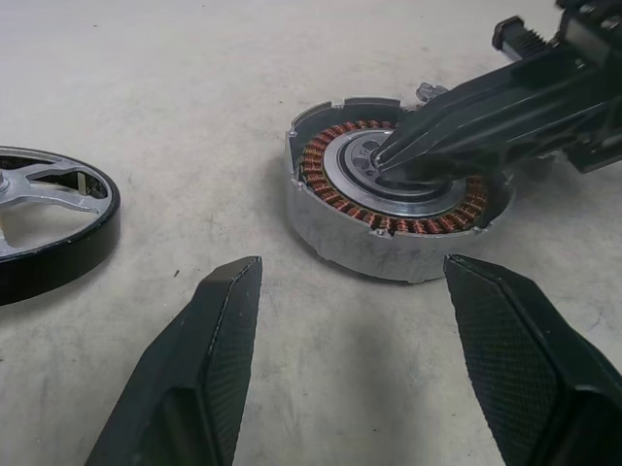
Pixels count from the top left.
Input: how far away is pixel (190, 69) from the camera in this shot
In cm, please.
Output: 25.3 centimeters.
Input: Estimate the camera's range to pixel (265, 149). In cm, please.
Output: 19.7 centimeters.
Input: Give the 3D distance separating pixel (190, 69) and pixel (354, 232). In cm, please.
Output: 18.9 centimeters.
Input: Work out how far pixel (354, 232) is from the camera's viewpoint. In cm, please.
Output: 12.9 centimeters.
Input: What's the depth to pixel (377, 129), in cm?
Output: 17.6 centimeters.
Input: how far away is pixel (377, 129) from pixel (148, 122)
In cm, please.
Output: 12.0 centimeters.
